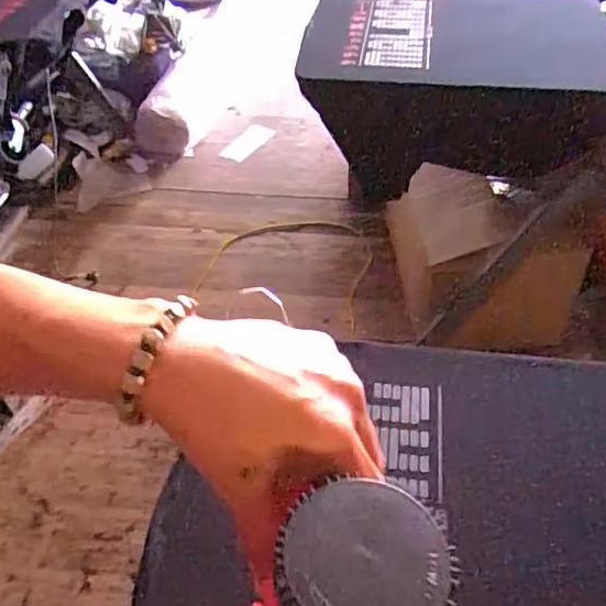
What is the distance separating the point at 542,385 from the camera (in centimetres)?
58.8

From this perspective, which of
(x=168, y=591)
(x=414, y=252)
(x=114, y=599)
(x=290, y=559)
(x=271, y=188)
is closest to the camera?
(x=290, y=559)

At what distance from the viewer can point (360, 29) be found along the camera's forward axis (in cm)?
123.7

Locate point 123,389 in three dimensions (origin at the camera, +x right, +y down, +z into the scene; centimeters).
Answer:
(-8.0, 3.9, 27.8)

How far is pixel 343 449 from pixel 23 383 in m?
0.157

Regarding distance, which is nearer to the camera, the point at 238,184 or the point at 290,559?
the point at 290,559

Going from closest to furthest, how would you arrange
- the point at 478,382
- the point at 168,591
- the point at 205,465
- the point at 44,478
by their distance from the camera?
1. the point at 205,465
2. the point at 168,591
3. the point at 478,382
4. the point at 44,478

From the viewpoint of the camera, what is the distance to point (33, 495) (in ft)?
4.729

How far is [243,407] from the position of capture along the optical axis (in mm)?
277

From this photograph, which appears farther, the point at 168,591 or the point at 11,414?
the point at 11,414

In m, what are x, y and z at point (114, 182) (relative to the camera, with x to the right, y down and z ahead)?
(-0.717, -0.461, 2.369)

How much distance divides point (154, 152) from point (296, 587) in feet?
7.318

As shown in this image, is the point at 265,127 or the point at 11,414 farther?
the point at 265,127

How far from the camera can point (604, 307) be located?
4.871ft

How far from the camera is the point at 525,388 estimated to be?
593 mm

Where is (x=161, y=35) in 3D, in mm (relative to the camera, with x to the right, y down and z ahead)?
(-537, -1011, 2349)

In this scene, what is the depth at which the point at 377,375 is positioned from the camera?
0.628 meters

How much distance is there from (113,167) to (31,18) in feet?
3.198

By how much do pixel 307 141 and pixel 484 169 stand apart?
3.779ft

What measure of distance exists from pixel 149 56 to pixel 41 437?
149.1 cm

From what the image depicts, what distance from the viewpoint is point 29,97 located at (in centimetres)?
226.9

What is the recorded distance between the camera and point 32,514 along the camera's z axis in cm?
140.7

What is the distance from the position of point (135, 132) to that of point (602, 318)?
5.505 ft
